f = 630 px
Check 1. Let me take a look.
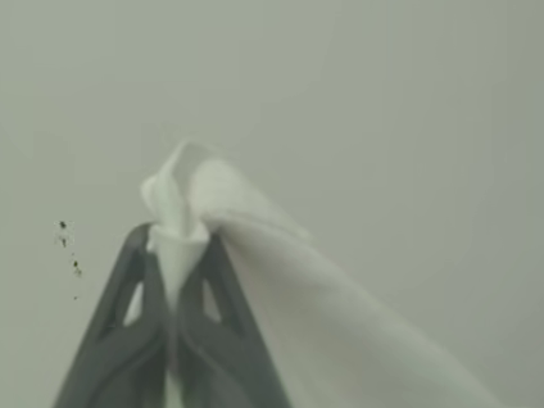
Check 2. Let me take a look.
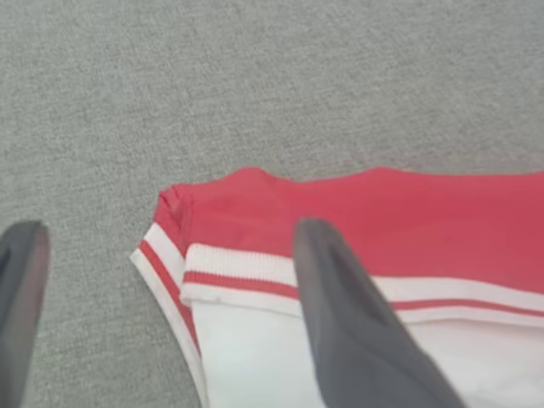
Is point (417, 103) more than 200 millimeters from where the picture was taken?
yep
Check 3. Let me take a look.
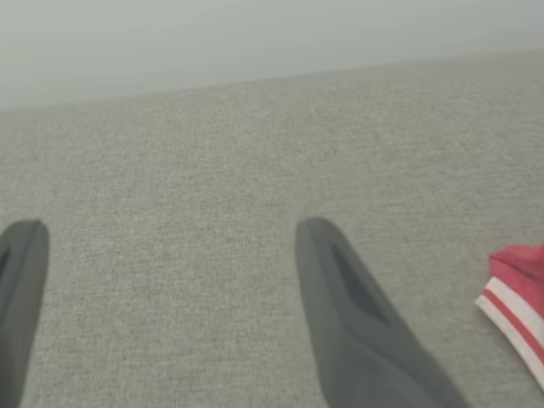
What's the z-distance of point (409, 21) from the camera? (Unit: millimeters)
around 611 millimeters
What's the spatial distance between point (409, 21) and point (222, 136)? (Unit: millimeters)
around 313 millimeters
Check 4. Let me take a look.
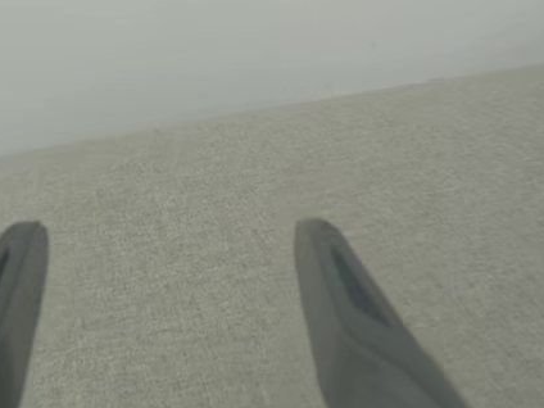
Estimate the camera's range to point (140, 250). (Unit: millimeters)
around 274 millimeters
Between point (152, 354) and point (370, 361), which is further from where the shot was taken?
point (152, 354)
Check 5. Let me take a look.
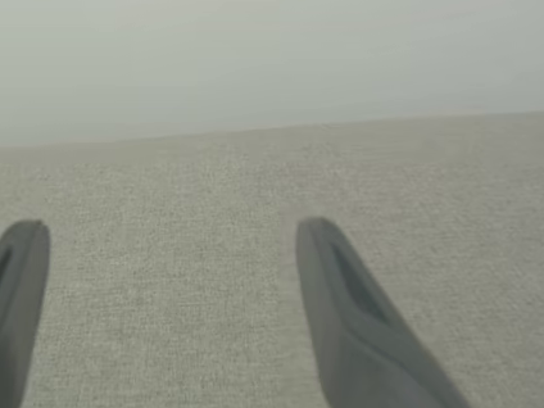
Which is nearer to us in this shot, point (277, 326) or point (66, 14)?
point (277, 326)
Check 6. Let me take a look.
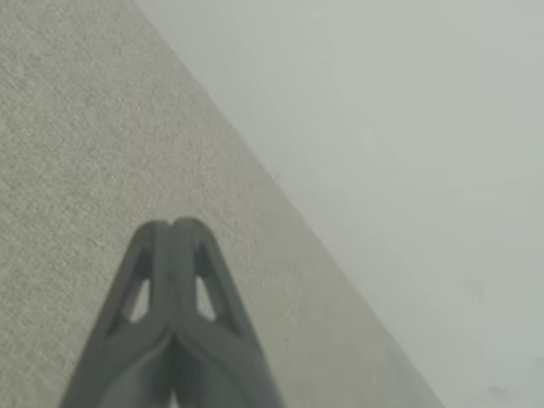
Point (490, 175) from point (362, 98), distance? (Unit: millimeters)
around 173 millimeters
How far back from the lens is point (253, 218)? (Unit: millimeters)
around 394 millimeters
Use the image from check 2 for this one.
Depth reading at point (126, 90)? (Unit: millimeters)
around 266 millimeters
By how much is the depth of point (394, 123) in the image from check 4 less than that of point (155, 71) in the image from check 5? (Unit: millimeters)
239 millimeters
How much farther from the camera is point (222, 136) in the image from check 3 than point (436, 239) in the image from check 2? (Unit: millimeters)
162 millimeters
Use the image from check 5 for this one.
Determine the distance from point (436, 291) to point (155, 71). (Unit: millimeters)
around 410 millimeters
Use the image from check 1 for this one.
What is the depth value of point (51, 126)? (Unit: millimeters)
around 450 millimeters
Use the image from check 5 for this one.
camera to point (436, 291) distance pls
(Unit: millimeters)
around 298 millimeters
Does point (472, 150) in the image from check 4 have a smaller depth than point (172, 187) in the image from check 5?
yep
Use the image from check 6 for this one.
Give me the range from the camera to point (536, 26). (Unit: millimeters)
around 617 millimeters
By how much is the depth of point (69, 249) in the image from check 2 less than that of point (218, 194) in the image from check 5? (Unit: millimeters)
167 millimeters
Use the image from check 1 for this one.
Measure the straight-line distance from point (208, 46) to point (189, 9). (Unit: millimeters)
around 31 millimeters
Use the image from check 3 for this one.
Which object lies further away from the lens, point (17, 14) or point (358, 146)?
point (17, 14)
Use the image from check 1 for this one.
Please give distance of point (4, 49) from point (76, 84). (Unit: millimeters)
around 56 millimeters
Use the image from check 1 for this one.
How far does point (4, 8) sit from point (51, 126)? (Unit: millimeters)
around 90 millimeters
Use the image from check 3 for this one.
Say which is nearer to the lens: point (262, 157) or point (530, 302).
point (530, 302)
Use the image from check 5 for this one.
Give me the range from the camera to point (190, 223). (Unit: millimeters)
around 353 millimeters
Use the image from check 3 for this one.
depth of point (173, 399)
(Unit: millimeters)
around 220 millimeters
